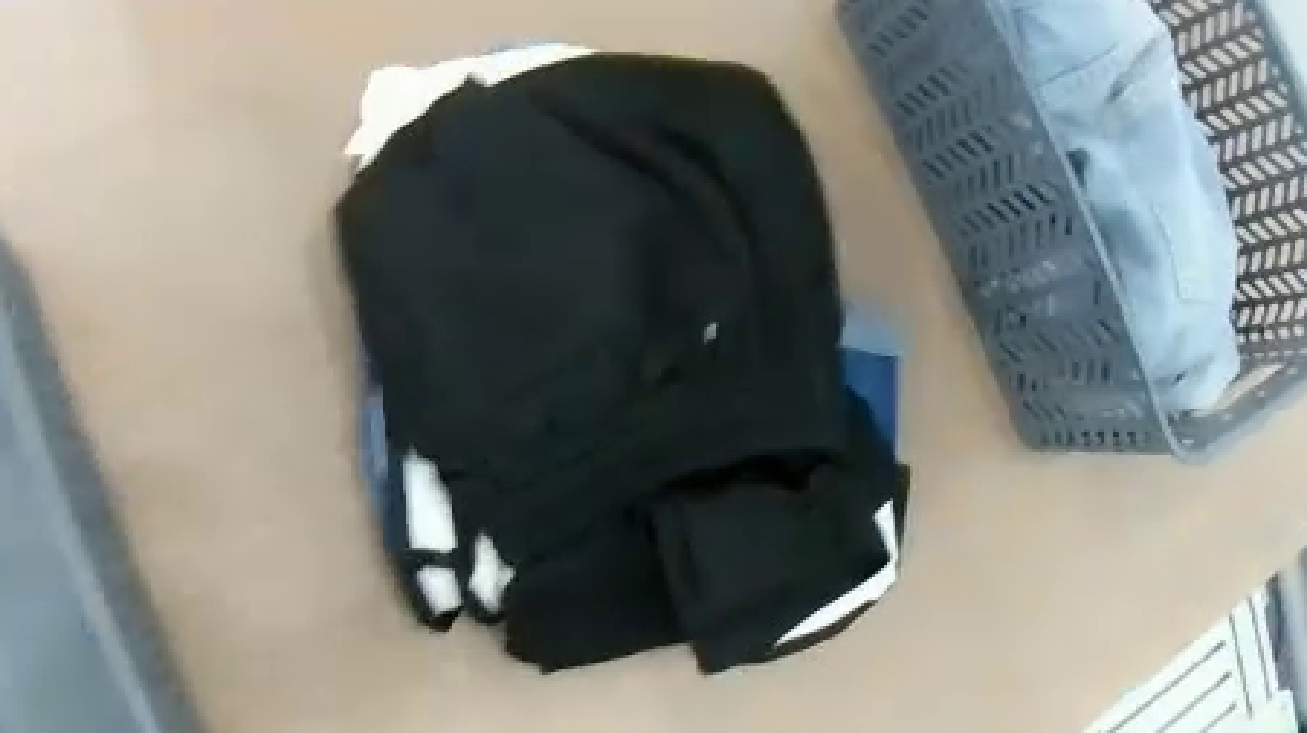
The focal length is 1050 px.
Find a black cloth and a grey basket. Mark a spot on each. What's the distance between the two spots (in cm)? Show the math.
Black cloth: pixel (589, 244), depth ~ 36.7 cm
Grey basket: pixel (931, 42), depth ~ 45.1 cm
Gap across the image ~ 21.5 cm
Depth gap = 45.1 - 36.7 = 8.4 cm
Distance = sqrt(gap across the image**2 + depth gap**2) = sqrt(21.5**2 + 8.4**2) = 23.1 cm
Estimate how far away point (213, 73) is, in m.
0.463
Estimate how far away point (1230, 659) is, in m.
0.727
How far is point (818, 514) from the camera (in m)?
0.419
